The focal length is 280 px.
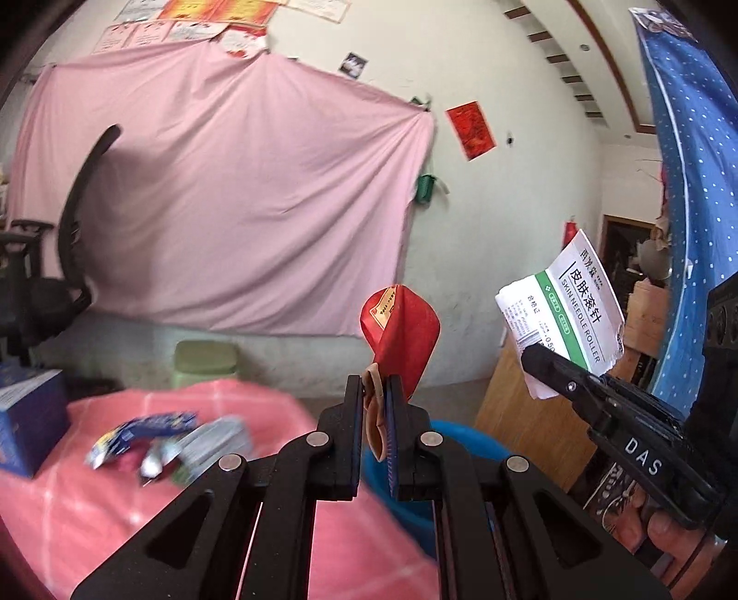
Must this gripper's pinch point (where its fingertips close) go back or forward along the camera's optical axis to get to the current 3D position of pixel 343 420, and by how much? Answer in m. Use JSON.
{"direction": "back", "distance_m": 0.043}

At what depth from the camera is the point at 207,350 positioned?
2.865 ft

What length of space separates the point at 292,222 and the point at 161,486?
3.140ft

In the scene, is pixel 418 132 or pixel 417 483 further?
pixel 418 132

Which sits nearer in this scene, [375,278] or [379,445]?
[379,445]

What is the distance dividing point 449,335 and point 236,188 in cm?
134.7

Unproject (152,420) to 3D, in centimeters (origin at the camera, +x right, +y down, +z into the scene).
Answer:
(-21.5, 10.7, 20.3)

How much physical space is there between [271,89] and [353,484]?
1198 millimetres

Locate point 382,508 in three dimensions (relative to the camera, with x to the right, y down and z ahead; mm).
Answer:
(13, 200, 237)

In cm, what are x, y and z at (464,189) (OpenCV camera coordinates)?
(51.7, -66.6, 138.6)

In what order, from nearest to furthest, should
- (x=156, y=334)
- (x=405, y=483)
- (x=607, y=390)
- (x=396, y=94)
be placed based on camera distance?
(x=405, y=483) < (x=607, y=390) < (x=156, y=334) < (x=396, y=94)

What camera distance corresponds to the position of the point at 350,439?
0.08 metres

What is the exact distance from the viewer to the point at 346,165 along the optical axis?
1.03 metres

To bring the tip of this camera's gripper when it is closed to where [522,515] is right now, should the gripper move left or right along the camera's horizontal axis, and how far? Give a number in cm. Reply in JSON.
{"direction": "right", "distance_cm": 3.6}

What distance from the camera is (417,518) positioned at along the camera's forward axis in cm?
27.4

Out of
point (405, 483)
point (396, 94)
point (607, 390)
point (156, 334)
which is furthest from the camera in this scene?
point (396, 94)

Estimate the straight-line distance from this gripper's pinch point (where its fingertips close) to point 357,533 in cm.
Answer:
16.9

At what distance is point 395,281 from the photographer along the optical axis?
1231mm

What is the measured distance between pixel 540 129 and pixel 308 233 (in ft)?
6.73

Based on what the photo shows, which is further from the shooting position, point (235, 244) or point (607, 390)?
point (235, 244)

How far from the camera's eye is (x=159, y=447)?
0.679 feet

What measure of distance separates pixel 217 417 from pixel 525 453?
29.52 inches

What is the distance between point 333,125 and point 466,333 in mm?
1383

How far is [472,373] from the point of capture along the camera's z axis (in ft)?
6.12

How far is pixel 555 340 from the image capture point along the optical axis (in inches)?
5.29

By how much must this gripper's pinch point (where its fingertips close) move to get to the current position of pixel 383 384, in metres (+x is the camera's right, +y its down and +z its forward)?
(0.006, -0.006, -0.020)

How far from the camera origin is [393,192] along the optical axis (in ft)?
3.70
